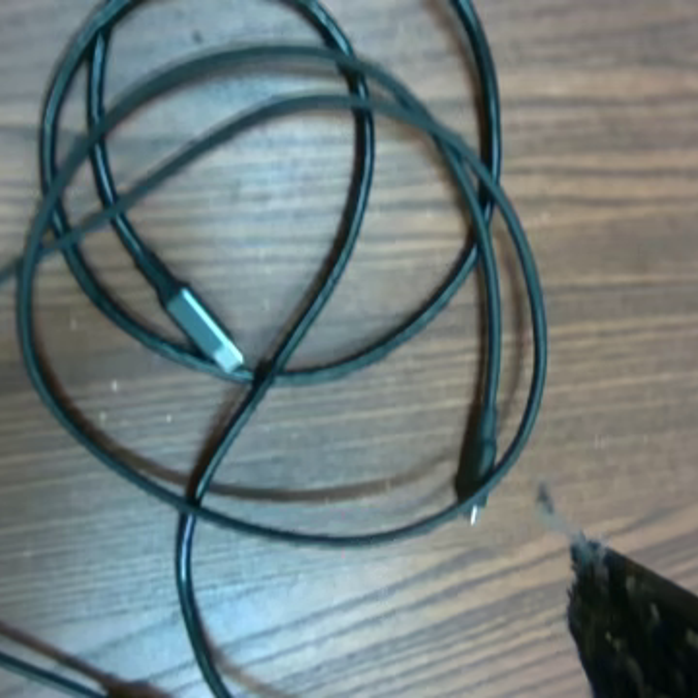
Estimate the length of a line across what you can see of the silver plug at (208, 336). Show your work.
Real size ≈ 2.9 cm
Edges: (174, 297), (238, 370)
Size in the image = sqrt((238 - 174)^2 + (370 - 297)^2) = 97 px
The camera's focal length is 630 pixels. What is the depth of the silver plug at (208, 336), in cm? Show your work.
Depth = focal length * real size / size in the image = 630 * 2.9 / 97 = 18.8 cm
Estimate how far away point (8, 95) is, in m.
0.174
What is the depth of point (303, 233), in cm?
19.6
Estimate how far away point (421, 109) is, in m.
0.192
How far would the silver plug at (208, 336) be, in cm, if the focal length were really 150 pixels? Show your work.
Depth = focal length * real size / size in the image = 150 * 2.9 / 97 = 4.5 cm
